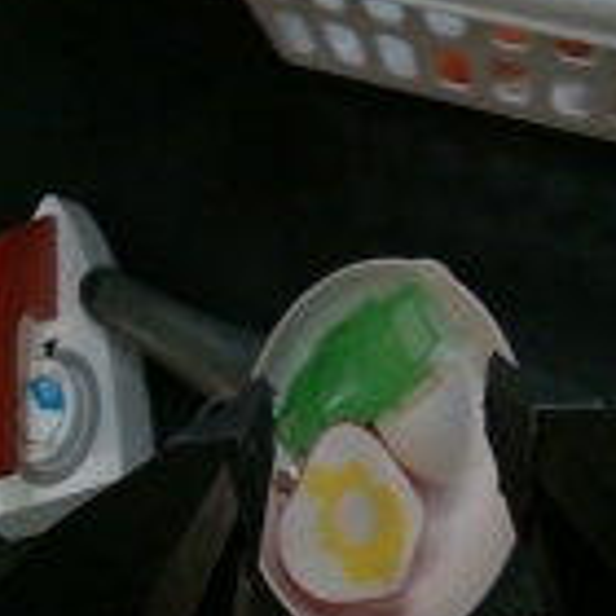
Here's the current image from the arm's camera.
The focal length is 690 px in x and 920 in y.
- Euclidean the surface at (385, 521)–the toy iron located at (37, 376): 16.0 cm.
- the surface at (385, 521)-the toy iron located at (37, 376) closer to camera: The surface at (385, 521).
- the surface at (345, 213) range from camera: 32.4 cm.
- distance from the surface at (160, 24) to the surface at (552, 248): 22.6 cm.
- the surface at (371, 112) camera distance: 33.3 cm.
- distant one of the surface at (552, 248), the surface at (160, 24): The surface at (160, 24).
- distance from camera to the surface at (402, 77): 30.7 cm.
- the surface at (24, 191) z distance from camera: 38.1 cm.
